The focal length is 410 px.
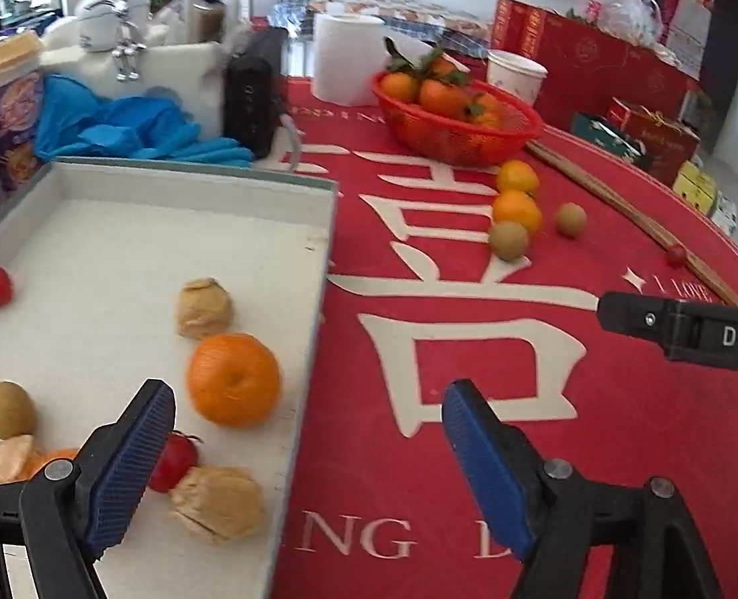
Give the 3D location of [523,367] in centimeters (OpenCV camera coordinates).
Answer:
(8.2, 3.6, 20.2)

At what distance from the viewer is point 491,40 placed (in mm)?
1337

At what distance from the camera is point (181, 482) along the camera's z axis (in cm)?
11.5

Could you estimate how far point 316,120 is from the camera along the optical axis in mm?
376

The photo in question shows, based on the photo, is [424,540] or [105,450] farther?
[424,540]

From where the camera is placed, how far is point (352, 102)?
1.354 feet

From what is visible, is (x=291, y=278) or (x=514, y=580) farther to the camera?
(x=291, y=278)

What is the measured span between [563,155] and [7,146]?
541 millimetres

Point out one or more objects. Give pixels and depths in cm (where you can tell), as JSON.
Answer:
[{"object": "white tray", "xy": [318, 289]}, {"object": "small brown-green fruit", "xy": [9, 408], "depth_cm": 11.3}, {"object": "small red tomato", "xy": [177, 454], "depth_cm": 12.4}, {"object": "red tablecloth", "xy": [617, 423], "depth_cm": 18.4}, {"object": "large orange", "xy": [235, 379], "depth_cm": 14.0}, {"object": "papery husked fruit", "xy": [219, 504], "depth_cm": 11.2}]

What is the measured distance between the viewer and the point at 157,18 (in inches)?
8.49

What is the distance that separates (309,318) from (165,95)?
0.206 m

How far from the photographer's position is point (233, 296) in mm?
202

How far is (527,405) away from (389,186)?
190 millimetres

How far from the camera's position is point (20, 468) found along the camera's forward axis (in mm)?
99

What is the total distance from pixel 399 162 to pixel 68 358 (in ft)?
0.933

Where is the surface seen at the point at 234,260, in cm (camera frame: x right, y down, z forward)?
(-7.5, -2.1, 21.9)

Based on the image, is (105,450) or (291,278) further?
(291,278)

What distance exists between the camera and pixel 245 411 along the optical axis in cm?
14.1
